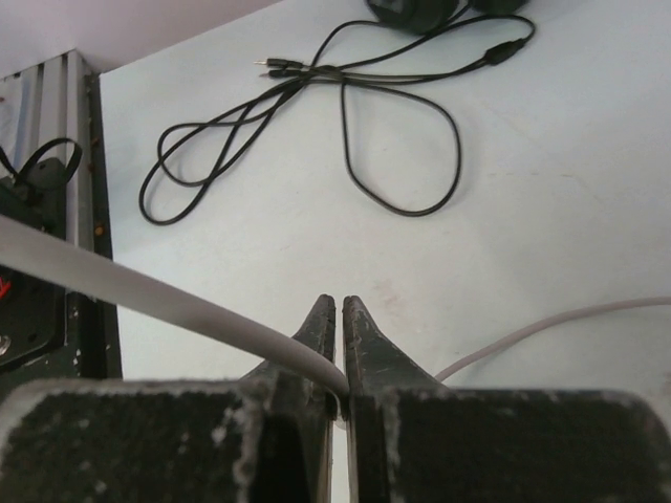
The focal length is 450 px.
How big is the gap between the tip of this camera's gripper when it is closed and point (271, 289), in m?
0.144

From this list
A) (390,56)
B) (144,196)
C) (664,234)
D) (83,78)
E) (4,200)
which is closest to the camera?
(664,234)

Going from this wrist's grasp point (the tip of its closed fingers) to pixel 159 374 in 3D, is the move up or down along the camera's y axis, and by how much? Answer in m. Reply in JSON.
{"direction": "down", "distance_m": 0.056}

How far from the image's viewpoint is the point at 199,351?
0.898 ft

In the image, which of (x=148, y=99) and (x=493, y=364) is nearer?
(x=493, y=364)

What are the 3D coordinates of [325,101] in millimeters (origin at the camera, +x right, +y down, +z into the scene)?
(-8, -127, 382)

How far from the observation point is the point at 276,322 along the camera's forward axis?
273 millimetres

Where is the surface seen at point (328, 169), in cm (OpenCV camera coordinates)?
(-0.5, -6.1, 33.6)

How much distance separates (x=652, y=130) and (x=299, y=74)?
0.910 ft

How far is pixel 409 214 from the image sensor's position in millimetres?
295

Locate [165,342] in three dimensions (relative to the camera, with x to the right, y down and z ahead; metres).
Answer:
(-0.107, 0.057, 0.283)

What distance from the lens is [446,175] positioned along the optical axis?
0.309m

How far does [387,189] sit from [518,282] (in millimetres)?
108

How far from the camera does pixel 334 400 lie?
0.088 m

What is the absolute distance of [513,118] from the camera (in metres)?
0.326

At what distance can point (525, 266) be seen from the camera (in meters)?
0.258

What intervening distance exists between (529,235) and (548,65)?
0.545 feet

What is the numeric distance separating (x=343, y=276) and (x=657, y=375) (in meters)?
0.171

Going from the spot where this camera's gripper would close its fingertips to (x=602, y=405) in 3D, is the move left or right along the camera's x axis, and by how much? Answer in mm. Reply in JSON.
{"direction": "right", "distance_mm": 19}

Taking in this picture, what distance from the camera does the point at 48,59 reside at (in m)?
0.540

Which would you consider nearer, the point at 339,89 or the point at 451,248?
the point at 451,248

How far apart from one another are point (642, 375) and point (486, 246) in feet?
0.336

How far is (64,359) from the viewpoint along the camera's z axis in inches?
11.26

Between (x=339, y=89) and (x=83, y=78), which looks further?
(x=83, y=78)

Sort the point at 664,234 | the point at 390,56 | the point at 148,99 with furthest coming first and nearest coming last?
the point at 148,99 → the point at 390,56 → the point at 664,234

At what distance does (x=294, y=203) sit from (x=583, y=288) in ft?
0.628

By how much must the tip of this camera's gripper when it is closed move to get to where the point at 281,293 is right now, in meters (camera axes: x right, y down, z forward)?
(-0.035, 0.009, 0.135)
